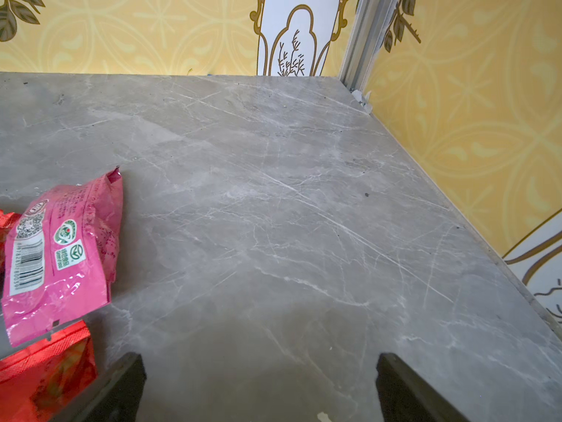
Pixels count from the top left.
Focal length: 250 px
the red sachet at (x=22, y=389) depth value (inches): 4.5
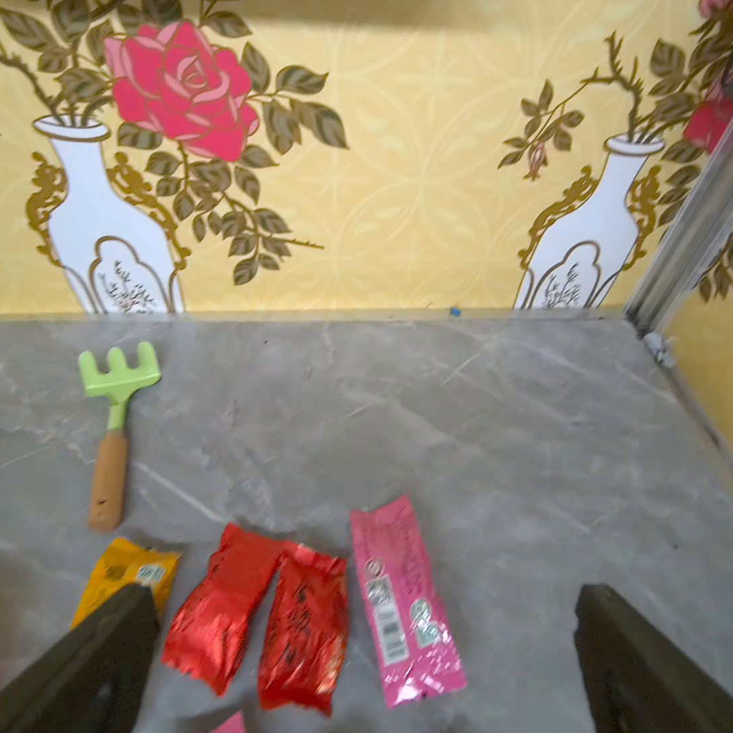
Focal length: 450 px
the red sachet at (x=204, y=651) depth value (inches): 12.3
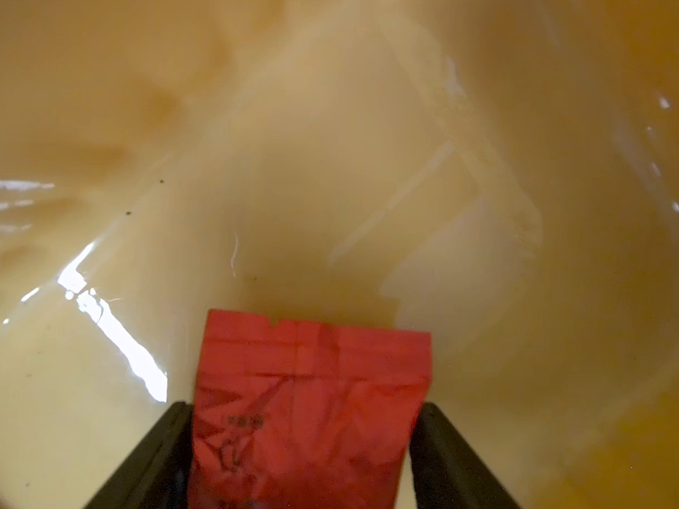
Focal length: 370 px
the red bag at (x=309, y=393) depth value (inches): 3.1
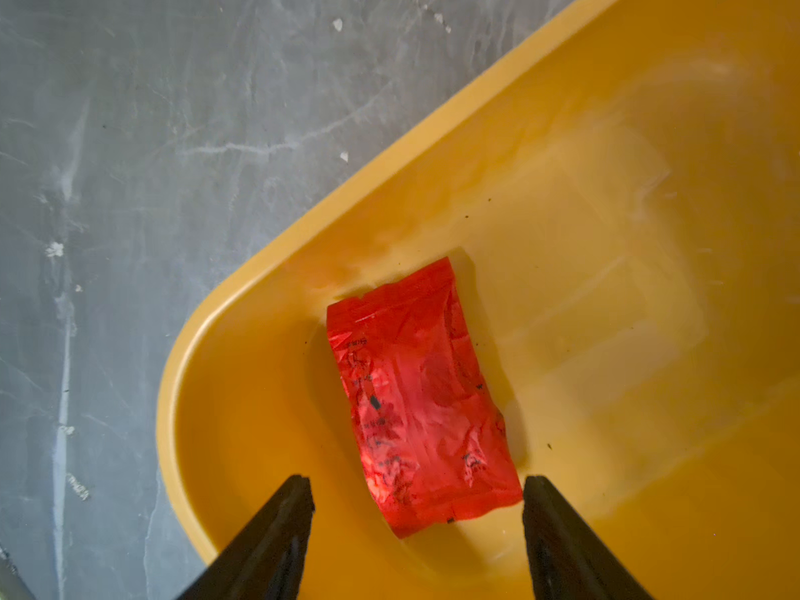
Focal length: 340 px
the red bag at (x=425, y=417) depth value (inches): 4.9
